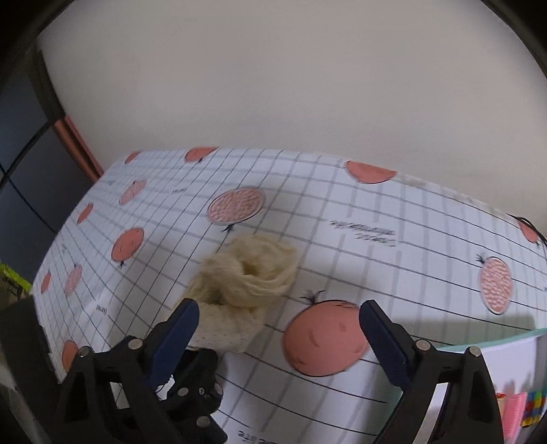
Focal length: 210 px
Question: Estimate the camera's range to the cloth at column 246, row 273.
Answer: 159 millimeters.

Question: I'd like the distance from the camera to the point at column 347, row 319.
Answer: 153 millimeters.

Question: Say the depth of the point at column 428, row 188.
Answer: 209 millimeters.

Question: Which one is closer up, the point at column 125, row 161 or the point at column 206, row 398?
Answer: The point at column 206, row 398.

